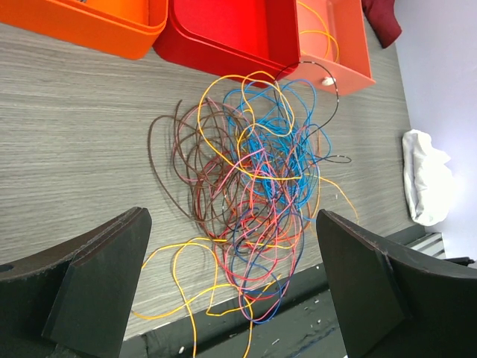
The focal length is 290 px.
sideways move to the orange tray at pixel (120, 27) (meters)	0.102 to the left
the orange tray at pixel (120, 27) depth along approach from the jaw tips (meters)	0.190
